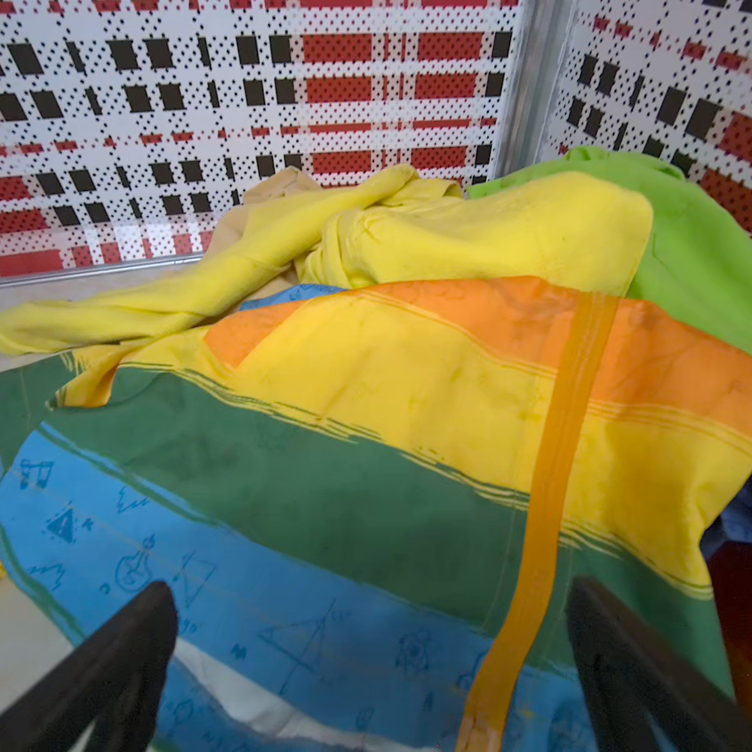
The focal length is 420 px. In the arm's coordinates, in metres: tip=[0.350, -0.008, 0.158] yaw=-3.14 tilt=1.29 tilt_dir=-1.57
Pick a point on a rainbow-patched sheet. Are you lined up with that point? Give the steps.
Rainbow-patched sheet: pixel (288, 508)
Spot straight below the gripper: (369, 702)
Offset right in the image ≈ -0.034 m
Offset up in the image ≈ 0.056 m
Image right, in the arm's axes = (cos(yaw), sin(yaw)) = (cos(-3.14), sin(-3.14)) = (-1.000, -0.002)
Image up, in the arm's axes = (-sin(yaw), cos(yaw)) = (0.002, -1.000)
Move = offset right * image right + offset up * image up = -0.034 * (-1.000, -0.002) + 0.056 * (0.002, -1.000) = (0.034, -0.056) m
Target = tip + move = (0.350, -0.008) + (0.034, -0.056) = (0.384, -0.064) m
Distance to move = sqrt(0.034^2 + (-0.056)^2) = 0.066 m
Lined up (within 0.02 m)? 0.066 >= 0.02, so no
